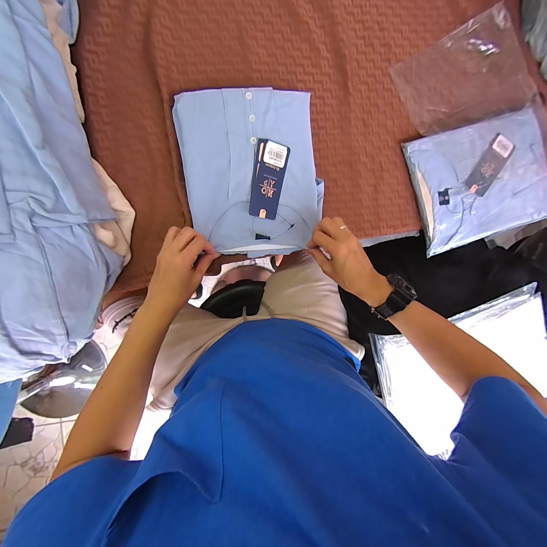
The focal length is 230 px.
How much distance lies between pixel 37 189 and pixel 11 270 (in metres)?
0.099

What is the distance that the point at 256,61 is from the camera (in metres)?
0.397

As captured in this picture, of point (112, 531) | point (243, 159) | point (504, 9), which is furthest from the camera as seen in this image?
point (504, 9)

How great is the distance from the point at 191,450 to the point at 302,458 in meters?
0.110

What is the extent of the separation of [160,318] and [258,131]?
12.54 inches

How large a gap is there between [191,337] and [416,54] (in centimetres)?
69.8

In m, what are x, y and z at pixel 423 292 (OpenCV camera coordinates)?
(0.302, 0.039, 0.462)

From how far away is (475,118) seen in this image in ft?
1.419

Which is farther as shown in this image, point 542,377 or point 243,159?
point 542,377

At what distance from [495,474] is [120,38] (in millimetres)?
692

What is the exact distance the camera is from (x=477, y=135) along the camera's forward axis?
0.425 meters

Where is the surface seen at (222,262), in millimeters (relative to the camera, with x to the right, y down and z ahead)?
(-91, -20, 411)

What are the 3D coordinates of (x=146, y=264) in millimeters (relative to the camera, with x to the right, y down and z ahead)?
(-219, -15, 396)

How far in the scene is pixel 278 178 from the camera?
14.94 inches

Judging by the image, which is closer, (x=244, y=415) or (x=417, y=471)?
(x=417, y=471)

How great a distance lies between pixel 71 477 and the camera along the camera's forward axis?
0.251m

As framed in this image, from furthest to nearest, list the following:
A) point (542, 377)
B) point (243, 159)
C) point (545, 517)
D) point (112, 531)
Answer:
point (542, 377), point (243, 159), point (112, 531), point (545, 517)

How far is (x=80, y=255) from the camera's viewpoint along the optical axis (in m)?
0.315

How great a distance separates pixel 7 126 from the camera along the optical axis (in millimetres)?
253

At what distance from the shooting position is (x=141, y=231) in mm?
388

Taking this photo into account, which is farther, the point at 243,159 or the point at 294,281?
the point at 294,281

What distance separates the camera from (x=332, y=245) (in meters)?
0.346

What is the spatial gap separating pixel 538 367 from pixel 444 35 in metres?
0.679
